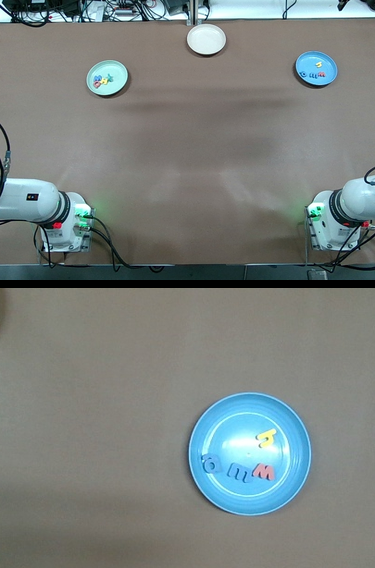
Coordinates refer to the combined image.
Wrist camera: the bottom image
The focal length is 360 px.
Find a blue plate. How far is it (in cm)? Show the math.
Position in the image: (251, 454)
Endpoints: (242, 393), (257, 514)
Size in pixels = √((257 - 242)² + (514 - 393)²) = 122 px
True size ≈ 19.7 cm
Distance = focal length × true size / size in pixels = 360 × 19.7 / 122 = 58.1 cm
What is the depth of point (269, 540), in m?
0.60
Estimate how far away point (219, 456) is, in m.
0.59
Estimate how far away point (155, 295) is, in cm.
58.3
